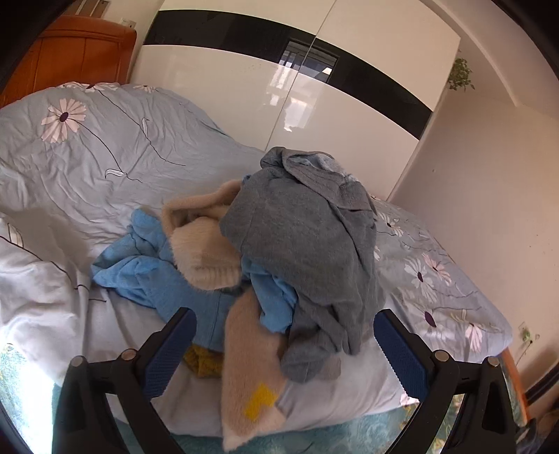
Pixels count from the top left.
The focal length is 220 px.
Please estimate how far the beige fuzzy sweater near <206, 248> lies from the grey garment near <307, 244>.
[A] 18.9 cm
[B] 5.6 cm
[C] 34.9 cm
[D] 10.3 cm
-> D
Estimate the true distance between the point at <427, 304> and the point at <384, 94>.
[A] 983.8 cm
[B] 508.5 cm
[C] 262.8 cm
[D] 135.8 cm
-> D
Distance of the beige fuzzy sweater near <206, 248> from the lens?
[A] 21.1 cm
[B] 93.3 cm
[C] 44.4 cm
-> A
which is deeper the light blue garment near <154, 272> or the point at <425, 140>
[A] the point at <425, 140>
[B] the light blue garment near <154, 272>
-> A
